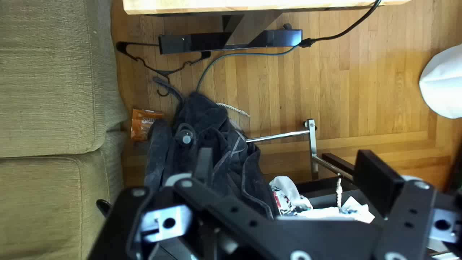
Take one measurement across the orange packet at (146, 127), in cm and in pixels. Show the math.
Real size ≈ 14.2 cm
Opposite edges: (145, 140), (148, 109)
Apparent size = √((148 − 145)² + (140 − 109)²) = 31 px
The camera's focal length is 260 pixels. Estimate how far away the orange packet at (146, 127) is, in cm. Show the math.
Distance = focal length × real size / apparent size = 260 × 14.2 / 31 = 119.1 cm
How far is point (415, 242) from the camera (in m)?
0.07
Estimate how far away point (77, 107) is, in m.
0.73
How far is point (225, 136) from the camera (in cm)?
111.8
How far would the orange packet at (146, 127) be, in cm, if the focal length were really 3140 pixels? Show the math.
Distance = focal length × real size / apparent size = 3140 × 14.2 / 31 = 1438.3 cm
